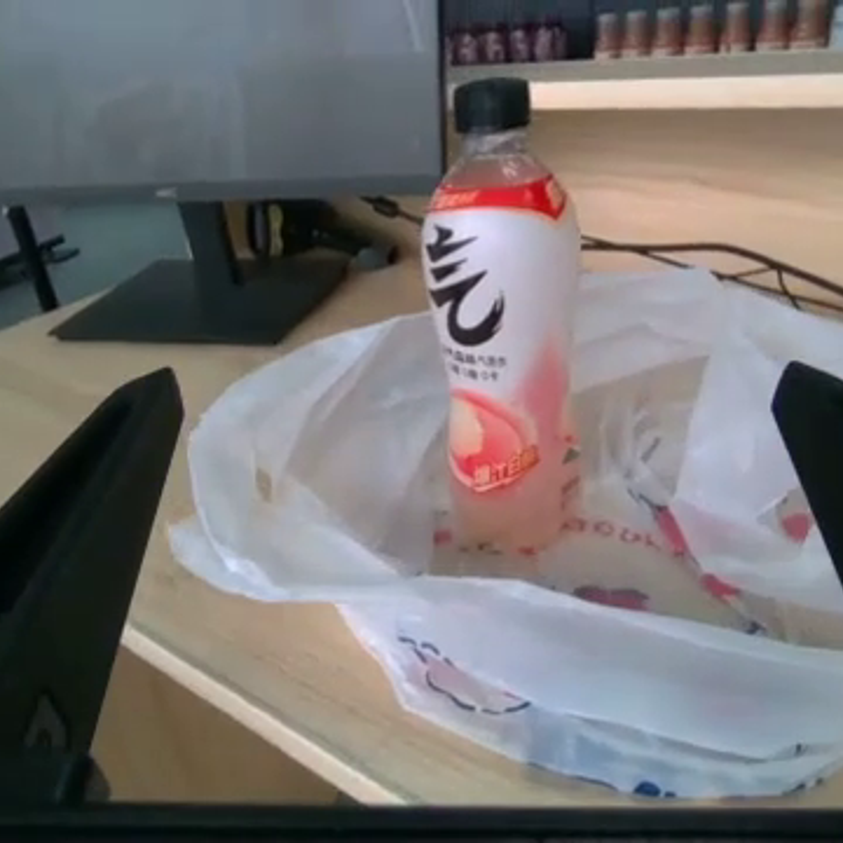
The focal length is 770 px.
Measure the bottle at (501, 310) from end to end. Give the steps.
Physical span ≈ 21.0 cm
Edges: (501, 78), (501, 549)
Apparent span = 549 − 78 = 471 px
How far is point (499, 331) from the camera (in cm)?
31.2
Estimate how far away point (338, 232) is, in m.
0.792
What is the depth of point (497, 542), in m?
0.375
